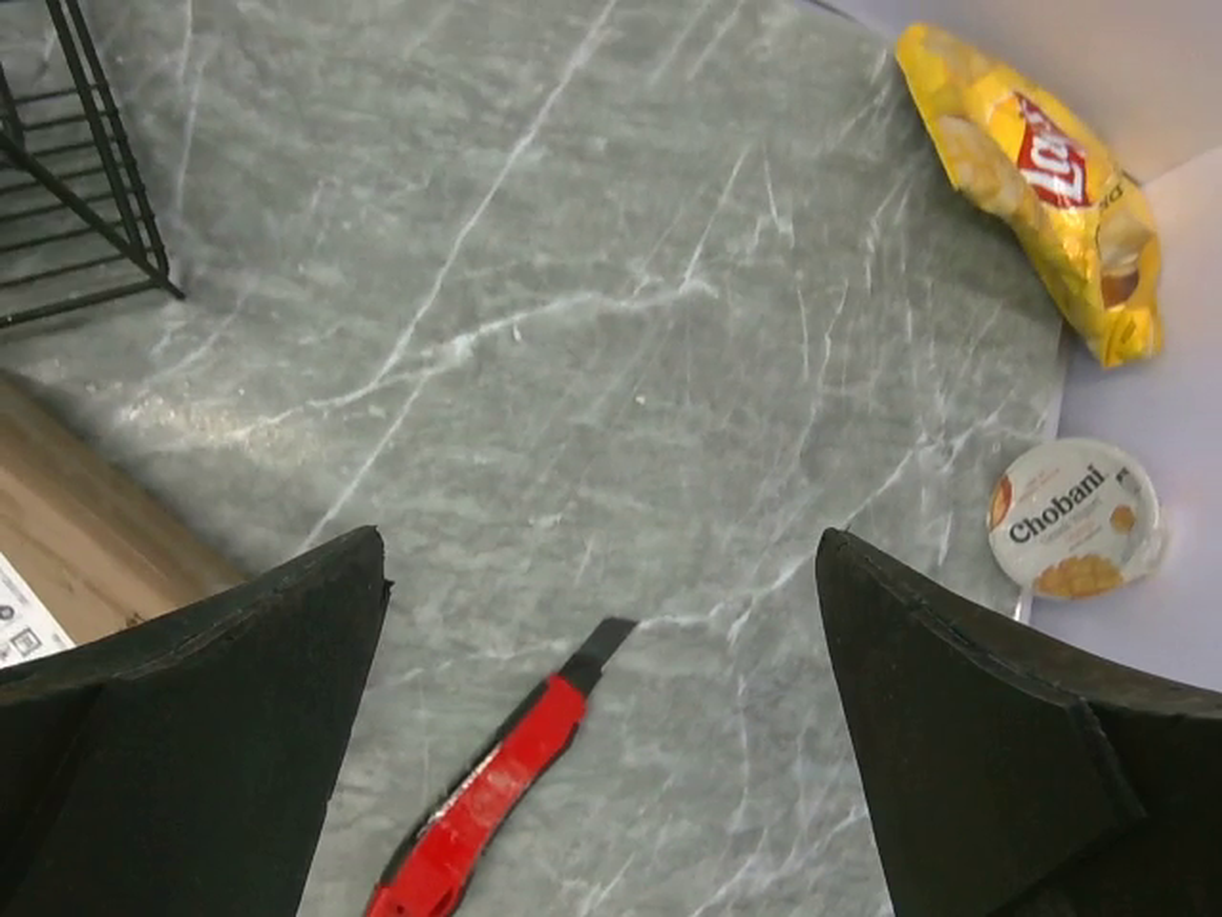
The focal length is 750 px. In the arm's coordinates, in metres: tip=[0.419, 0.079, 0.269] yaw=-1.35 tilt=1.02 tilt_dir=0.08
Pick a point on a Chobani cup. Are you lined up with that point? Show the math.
Chobani cup: pixel (1075, 516)
Where the gripper would land if lowered vertically: (511, 548)
Error right in the picture ≈ 0.319 m
Error up in the picture ≈ 0.020 m
Picture right, in the arm's axes = (cos(yaw), sin(yaw)) = (cos(-1.35), sin(-1.35)) = (0.219, -0.976)
Picture up, in the arm's axes = (-sin(yaw), cos(yaw)) = (0.976, 0.219)
Move = error right × picture right + error up × picture up = 0.319 × (0.219, -0.976) + 0.020 × (0.976, 0.219) = (0.089, -0.307) m
New position = tip + move = (0.419, 0.079) + (0.089, -0.307) = (0.508, -0.228) m
Distance to move = √(0.089² + (-0.307)²) = 0.320 m
Lined up (within 0.02 m)? 0.320 ≥ 0.02, so no
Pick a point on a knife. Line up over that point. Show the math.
Knife: pixel (501, 778)
Where the gripper would land if lowered vertically: (511, 548)
Error right in the picture ≈ -0.004 m
Error up in the picture ≈ -0.113 m
Picture right, in the arm's axes = (cos(yaw), sin(yaw)) = (cos(-1.35), sin(-1.35)) = (0.219, -0.976)
Picture up, in the arm's axes = (-sin(yaw), cos(yaw)) = (0.976, 0.219)
Move = error right × picture right + error up × picture up = -0.004 × (0.219, -0.976) + (-0.113) × (0.976, 0.219) = (-0.111, -0.021) m
New position = tip + move = (0.419, 0.079) + (-0.111, -0.021) = (0.308, 0.058) m
Distance to move = √((-0.111)² + (-0.021)²) = 0.113 m
Already lined up (within 0.02 m)? 0.113 ≥ 0.02, so no
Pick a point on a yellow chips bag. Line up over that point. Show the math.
Yellow chips bag: pixel (1032, 182)
Where the gripper would land if lowered vertically: (511, 548)
Error right in the picture ≈ 0.280 m
Error up in the picture ≈ 0.205 m
Picture right, in the arm's axes = (cos(yaw), sin(yaw)) = (cos(-1.35), sin(-1.35)) = (0.219, -0.976)
Picture up, in the arm's axes = (-sin(yaw), cos(yaw)) = (0.976, 0.219)
Move = error right × picture right + error up × picture up = 0.280 × (0.219, -0.976) + 0.205 × (0.976, 0.219) = (0.261, -0.228) m
New position = tip + move = (0.419, 0.079) + (0.261, -0.228) = (0.680, -0.149) m
Distance to move = √(0.261² + (-0.228)²) = 0.347 m
Already lined up (within 0.02 m)? 0.347 ≥ 0.02, so no
